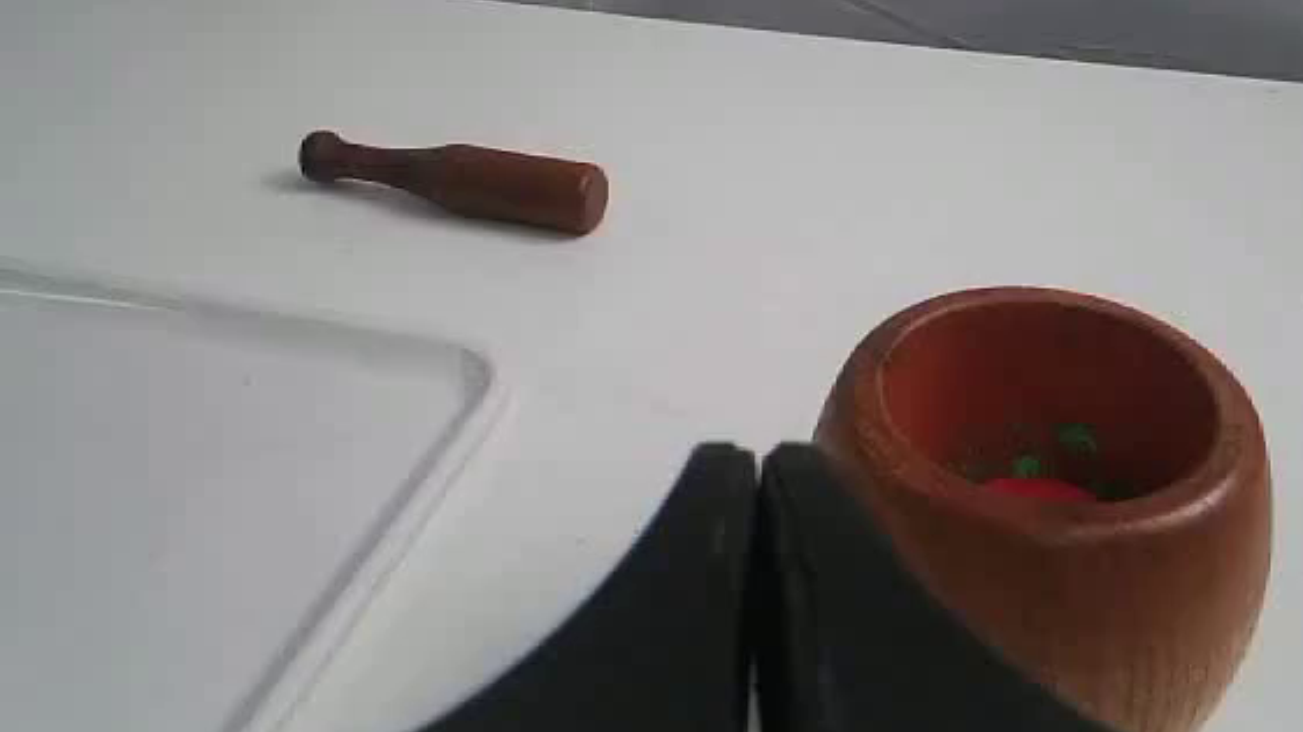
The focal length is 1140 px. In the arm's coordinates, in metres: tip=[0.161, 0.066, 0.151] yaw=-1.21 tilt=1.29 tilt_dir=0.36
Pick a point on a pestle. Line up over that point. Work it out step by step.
Pestle: at (456, 180)
Where the gripper would land: below the image
Offset right in the image ≈ -0.125 m
Offset up in the image ≈ 0.360 m
Image right, in the arm's axes = (cos(yaw), sin(yaw)) = (cos(-1.21), sin(-1.21)) = (0.353, -0.936)
Image up, in the arm's axes = (-sin(yaw), cos(yaw)) = (0.936, 0.353)
Move = offset right × image right + offset up × image up = -0.125 × (0.353, -0.936) + 0.360 × (0.936, 0.353) = (0.293, 0.244) m
Target = tip + move = (0.161, 0.066) + (0.293, 0.244) = (0.454, 0.310) m
Length of the move = √(0.293² + 0.244²) = 0.381 m
Lined up before the move (within 0.02 m)? 0.381 ≥ 0.02, so no
